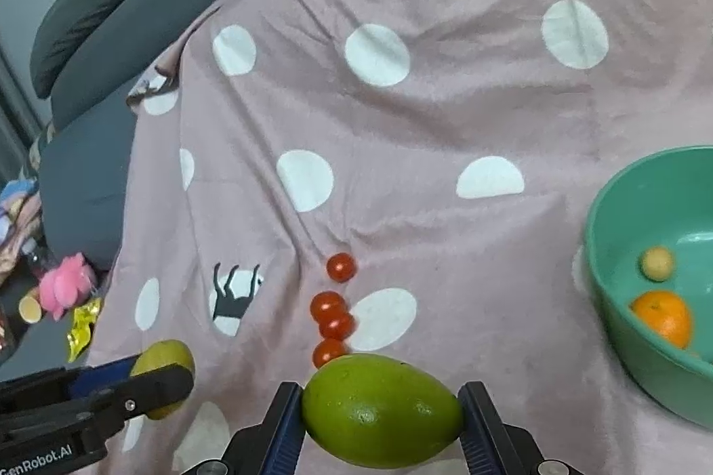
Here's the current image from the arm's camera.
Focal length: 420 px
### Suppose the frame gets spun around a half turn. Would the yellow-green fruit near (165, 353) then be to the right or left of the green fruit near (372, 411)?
right

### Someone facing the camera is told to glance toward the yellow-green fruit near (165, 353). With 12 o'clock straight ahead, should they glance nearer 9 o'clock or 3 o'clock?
3 o'clock

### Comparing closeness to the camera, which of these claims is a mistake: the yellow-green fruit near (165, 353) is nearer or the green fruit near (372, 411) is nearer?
the yellow-green fruit is nearer

